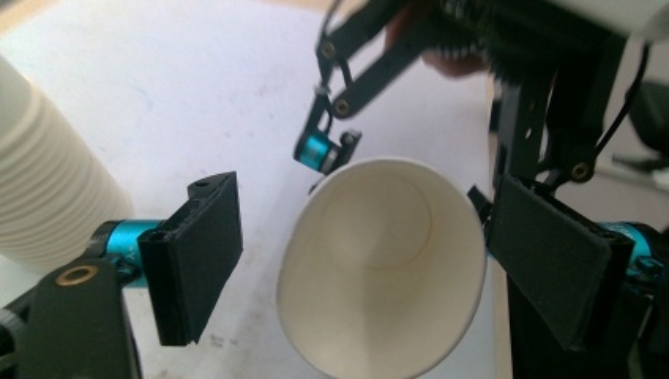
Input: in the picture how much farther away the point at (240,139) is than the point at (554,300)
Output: approx. 214 millimetres
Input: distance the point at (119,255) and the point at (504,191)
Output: approx. 100 millimetres
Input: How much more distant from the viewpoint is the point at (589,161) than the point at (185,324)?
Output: approx. 52 millimetres
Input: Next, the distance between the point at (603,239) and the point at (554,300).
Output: approx. 20 millimetres
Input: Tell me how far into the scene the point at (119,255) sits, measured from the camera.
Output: approx. 75 millimetres
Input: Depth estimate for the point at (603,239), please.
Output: approx. 65 millimetres
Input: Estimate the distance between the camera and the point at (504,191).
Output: approx. 99 millimetres
